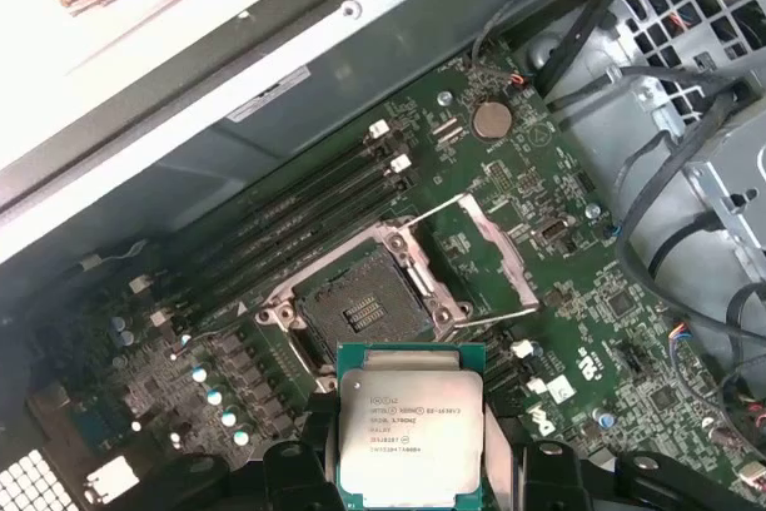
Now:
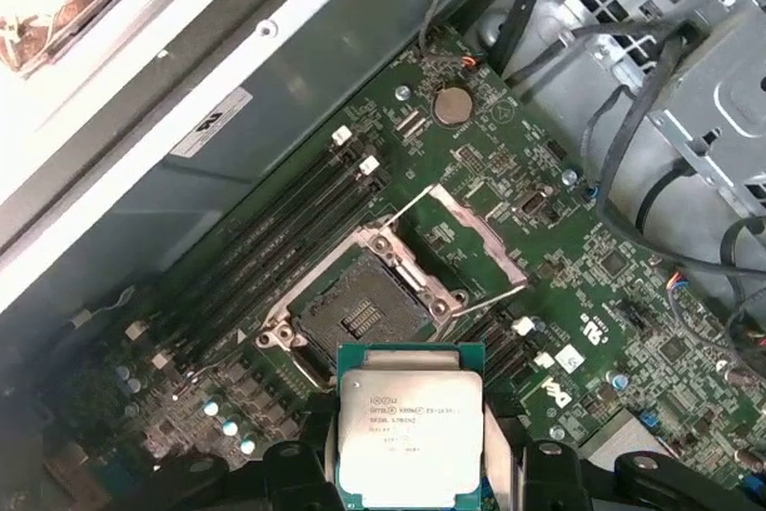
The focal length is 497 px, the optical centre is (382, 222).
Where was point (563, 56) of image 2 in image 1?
[607, 92]
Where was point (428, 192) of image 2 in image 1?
[457, 200]
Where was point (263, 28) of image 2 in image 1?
[347, 7]
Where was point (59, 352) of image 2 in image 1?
[62, 292]
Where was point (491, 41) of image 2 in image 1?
[539, 64]
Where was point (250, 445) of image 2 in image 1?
[232, 417]
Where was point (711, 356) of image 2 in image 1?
[699, 411]
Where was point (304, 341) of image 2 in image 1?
[303, 324]
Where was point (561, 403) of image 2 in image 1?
[544, 432]
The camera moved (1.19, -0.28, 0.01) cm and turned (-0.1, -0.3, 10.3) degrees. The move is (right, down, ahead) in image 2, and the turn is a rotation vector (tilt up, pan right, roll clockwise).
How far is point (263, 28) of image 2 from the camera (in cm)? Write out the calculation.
Same point in image 1: (347, 7)
Lens distortion: small
Without the rotation = (347, 7) rotated by (0.1, 0.3, -10.3) degrees = (312, 16)
Shift in x = 312 − 263 = 49 px
Pixels from centre = 312 − 382 = -70 px
Depth = (focal length × move right − pixels from centre × move ahead) ÷ shift = (497 × 1.19 − (-70) × 0.01) ÷ 49 = (591.43 − (-0.7)) ÷ 49 = 592.13 ÷ 49 = 12.1 cm
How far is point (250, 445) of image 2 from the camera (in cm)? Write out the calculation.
Same point in image 1: (232, 417)
Lens distortion: small
Without the rotation = (232, 417) rotated by (0.1, 0.3, -10.3) degrees = (272, 439)
Shift in x = 272 − 250 = 22 px
Pixels from centre = 272 − 382 = -110 px
Depth = (focal length × move right − pixels from centre × move ahead) ÷ shift = (497 × 1.19 − (-110) × 0.01) ÷ 22 = (591.43 − (-1.1)) ÷ 22 = 592.53 ÷ 22 = 26.9 cm
